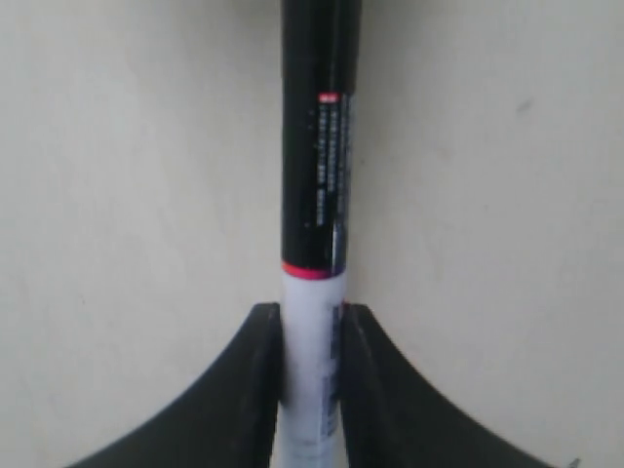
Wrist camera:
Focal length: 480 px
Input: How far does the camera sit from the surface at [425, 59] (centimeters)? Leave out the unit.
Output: 10.7
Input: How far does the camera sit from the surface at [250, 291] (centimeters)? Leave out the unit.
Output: 14.5
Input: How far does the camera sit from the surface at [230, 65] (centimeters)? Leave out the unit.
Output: 11.8
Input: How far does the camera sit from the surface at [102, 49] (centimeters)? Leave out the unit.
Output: 12.4
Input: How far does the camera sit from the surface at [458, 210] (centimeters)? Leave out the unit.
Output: 11.9
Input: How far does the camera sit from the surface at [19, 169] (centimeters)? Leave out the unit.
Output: 14.7
